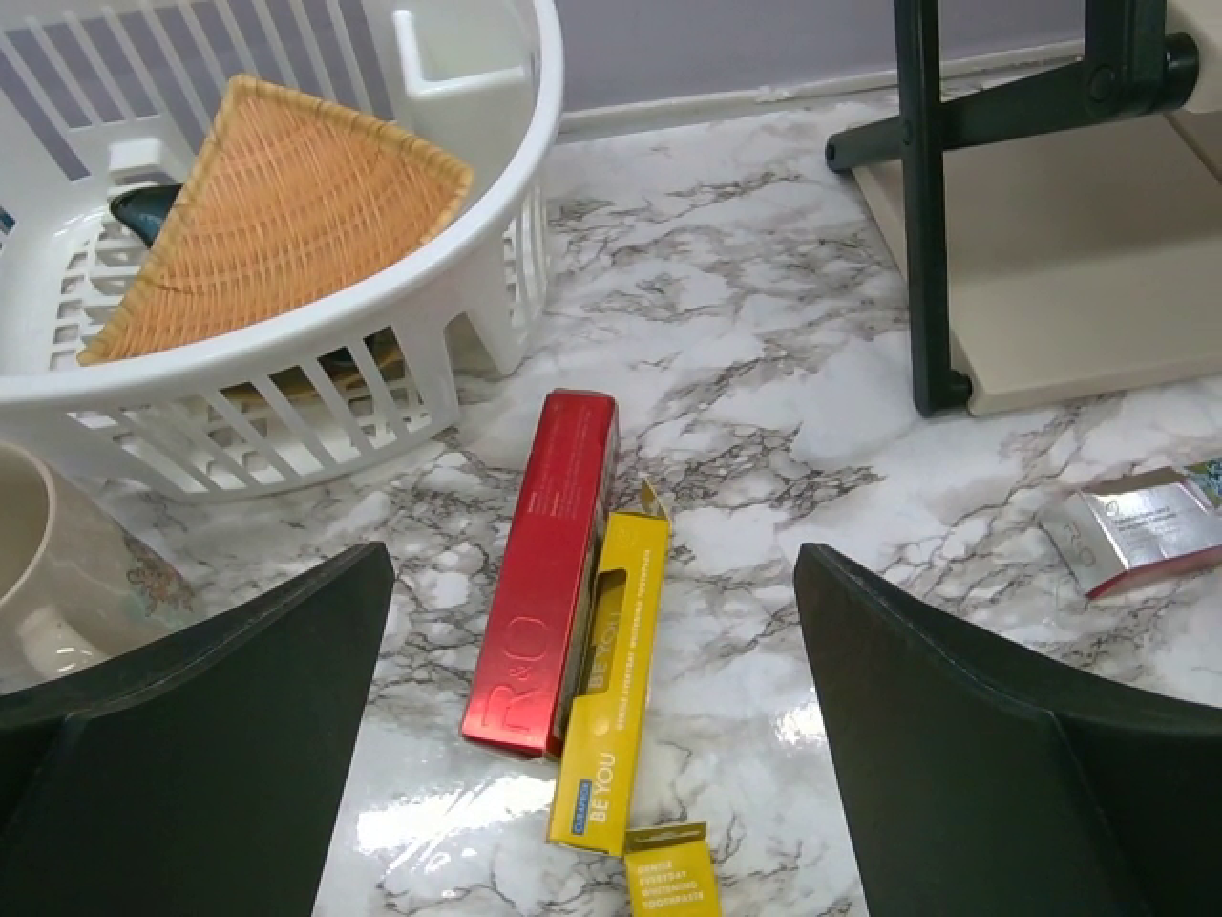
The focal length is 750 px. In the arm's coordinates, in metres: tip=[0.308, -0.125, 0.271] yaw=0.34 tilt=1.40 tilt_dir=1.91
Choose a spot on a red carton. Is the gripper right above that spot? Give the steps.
Red carton: pixel (527, 667)
Going straight down, the gripper lands at: (610, 749)
Gap right in the image ≈ -0.038 m
Gap up in the image ≈ 0.035 m
Image right, in the arm's axes = (cos(yaw), sin(yaw)) = (cos(0.34), sin(0.34)) = (0.943, 0.333)
Image up, in the arm's axes = (-sin(yaw), cos(yaw)) = (-0.333, 0.943)
Move = gap right × image right + gap up × image up = -0.038 × (0.943, 0.333) + 0.035 × (-0.333, 0.943) = (-0.047, 0.020) m
Target = tip + move = (0.308, -0.125) + (-0.047, 0.020) = (0.261, -0.105) m
Length of the move = √((-0.047)² + 0.020²) = 0.051 m
Lined up (within 0.02 m)? 0.051 ≥ 0.02, so no
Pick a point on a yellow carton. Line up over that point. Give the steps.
Yellow carton: pixel (596, 782)
Going straight down, the gripper lands at: (610, 749)
Gap right in the image ≈ -0.006 m
Gap up in the image ≈ -0.014 m
Image right, in the arm's axes = (cos(yaw), sin(yaw)) = (cos(0.34), sin(0.34)) = (0.943, 0.333)
Image up, in the arm's axes = (-sin(yaw), cos(yaw)) = (-0.333, 0.943)
Move = gap right × image right + gap up × image up = -0.006 × (0.943, 0.333) + (-0.014) × (-0.333, 0.943) = (-0.001, -0.015) m
Target = tip + move = (0.308, -0.125) + (-0.001, -0.015) = (0.307, -0.140) m
Length of the move = √((-0.001)² + (-0.015)²) = 0.015 m
Lined up to begin with (within 0.02 m)? 0.015 < 0.02, so yes
